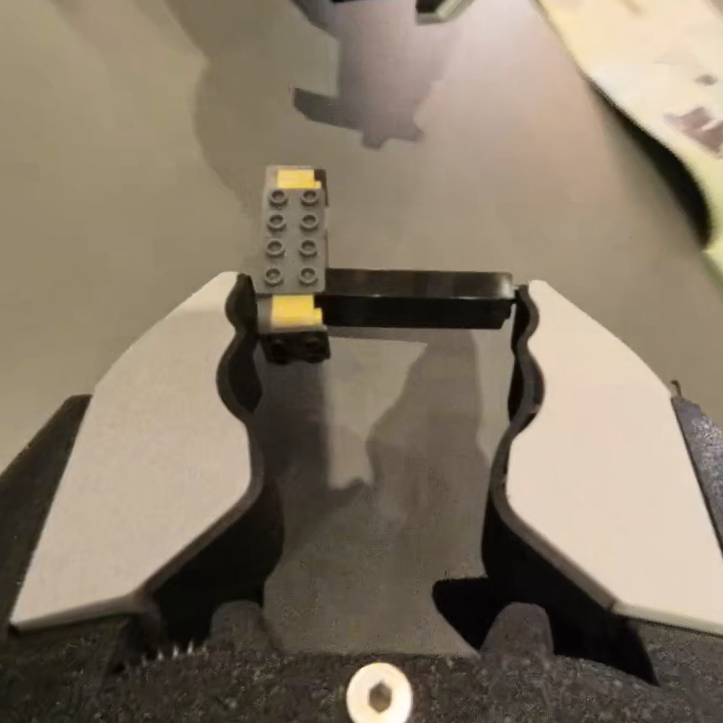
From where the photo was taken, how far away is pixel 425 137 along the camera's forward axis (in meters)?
0.208

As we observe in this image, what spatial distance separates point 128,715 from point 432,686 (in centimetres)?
2.7

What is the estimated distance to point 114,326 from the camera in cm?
14.5

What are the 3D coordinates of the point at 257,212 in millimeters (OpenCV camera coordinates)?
(-32, -48, 170)

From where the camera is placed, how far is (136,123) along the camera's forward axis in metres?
0.160

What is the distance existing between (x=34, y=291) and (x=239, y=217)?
2.32 inches

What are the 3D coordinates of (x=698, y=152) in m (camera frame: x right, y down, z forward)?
(0.171, -0.107, 0.261)

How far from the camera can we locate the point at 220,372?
0.311 feet

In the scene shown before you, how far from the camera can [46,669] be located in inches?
2.32

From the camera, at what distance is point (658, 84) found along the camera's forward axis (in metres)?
0.280

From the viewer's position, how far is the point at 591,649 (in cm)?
6.7

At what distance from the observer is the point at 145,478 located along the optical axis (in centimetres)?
7.8

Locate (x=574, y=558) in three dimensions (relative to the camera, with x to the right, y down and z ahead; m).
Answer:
(0.026, 0.023, 0.067)

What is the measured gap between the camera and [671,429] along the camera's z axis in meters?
0.083
